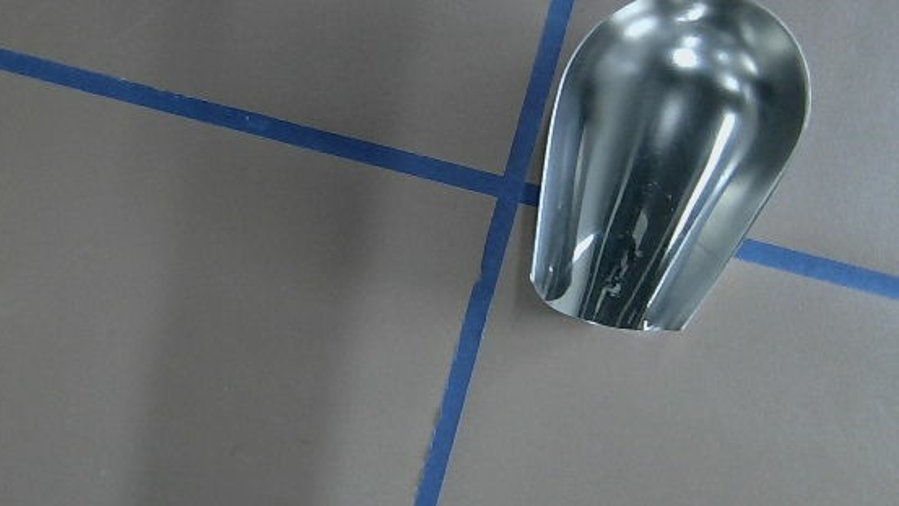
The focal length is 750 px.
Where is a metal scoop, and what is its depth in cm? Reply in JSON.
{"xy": [680, 111], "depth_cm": 31.2}
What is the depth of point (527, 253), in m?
0.348
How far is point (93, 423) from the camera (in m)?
0.360
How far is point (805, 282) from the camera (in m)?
0.342
